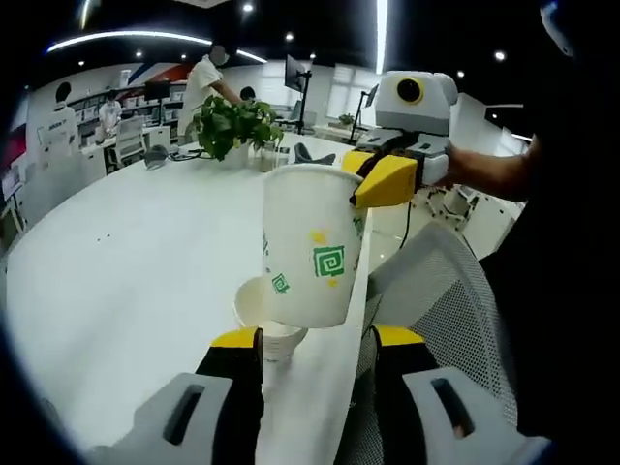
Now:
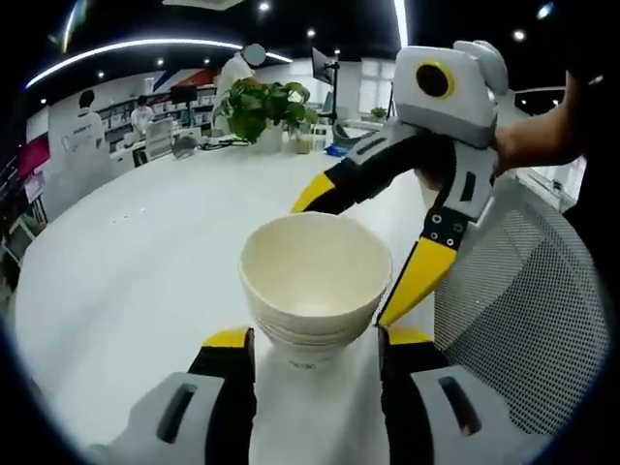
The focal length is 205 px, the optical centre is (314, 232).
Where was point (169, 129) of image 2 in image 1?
[139, 126]
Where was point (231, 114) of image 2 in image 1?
[201, 130]
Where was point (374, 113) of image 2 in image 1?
[341, 120]
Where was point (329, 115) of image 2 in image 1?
[296, 123]
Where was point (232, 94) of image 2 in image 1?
[204, 112]
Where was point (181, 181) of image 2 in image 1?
[156, 198]
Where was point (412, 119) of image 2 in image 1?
moved
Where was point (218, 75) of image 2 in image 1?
[193, 71]
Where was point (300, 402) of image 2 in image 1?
[266, 384]
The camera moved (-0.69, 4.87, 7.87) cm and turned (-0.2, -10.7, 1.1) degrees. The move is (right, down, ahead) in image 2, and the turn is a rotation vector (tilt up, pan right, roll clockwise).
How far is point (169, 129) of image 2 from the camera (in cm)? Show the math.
Same point in image 1: (139, 126)
Lens distortion: too large to triangulate
Depth by eye ≈ 209.0 cm
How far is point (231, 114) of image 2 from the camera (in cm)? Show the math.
Same point in image 1: (201, 130)
Lens distortion: too large to triangulate
Depth by eye ≈ 61.8 cm
